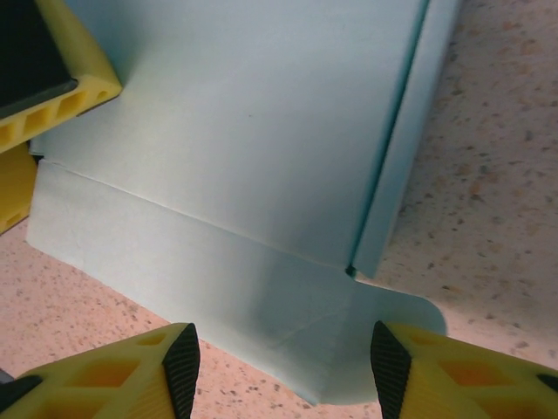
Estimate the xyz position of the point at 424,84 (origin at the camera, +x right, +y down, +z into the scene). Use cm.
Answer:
(3.8, -3.4, 9.0)

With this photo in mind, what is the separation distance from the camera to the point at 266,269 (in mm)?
105

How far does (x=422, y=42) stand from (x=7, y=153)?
0.555ft

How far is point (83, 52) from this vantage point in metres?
0.097

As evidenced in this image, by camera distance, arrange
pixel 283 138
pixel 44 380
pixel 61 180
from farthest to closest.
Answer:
1. pixel 61 180
2. pixel 283 138
3. pixel 44 380

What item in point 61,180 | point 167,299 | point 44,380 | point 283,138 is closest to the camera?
point 44,380

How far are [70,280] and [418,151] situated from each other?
216 mm

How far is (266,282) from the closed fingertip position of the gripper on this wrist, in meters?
0.019

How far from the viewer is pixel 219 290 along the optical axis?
112mm

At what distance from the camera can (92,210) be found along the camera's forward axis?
136 mm

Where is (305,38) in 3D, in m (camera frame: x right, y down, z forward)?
(0.007, -0.050, 0.097)

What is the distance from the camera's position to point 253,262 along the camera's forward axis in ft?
0.351

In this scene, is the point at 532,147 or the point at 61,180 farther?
the point at 61,180

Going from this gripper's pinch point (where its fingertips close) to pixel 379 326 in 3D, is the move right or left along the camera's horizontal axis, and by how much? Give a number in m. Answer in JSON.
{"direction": "right", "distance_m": 0.024}

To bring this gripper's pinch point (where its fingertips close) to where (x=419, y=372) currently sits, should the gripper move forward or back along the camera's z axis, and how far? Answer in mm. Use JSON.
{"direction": "back", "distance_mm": 29}

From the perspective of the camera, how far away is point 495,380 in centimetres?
6.4

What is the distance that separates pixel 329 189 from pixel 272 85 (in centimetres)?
3.6

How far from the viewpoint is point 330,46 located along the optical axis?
3.71 inches

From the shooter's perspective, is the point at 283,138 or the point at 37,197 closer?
the point at 283,138

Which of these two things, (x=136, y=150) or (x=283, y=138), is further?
(x=136, y=150)

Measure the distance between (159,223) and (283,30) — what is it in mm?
76

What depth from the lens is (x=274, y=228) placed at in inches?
4.07

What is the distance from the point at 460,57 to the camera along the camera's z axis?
11.3cm

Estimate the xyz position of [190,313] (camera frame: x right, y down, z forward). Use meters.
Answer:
(-0.031, 0.035, 0.117)

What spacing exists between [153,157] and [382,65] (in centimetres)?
8.1

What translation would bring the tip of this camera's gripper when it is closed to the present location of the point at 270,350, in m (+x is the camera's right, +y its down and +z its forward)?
(-0.004, 0.008, 0.012)

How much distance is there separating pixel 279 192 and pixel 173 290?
0.053 meters
